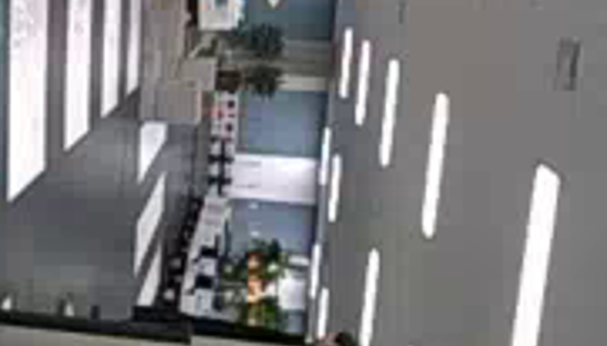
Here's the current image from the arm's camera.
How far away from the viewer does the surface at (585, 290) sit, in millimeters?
3898
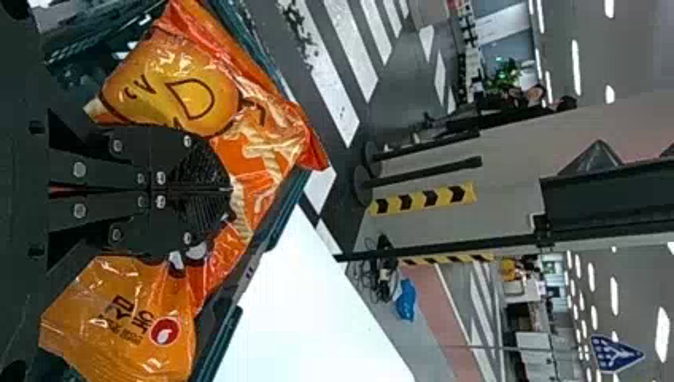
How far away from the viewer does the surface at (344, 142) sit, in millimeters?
2568
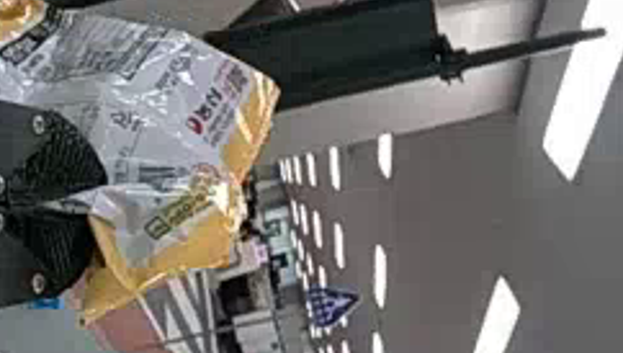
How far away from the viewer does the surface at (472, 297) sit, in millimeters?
4365
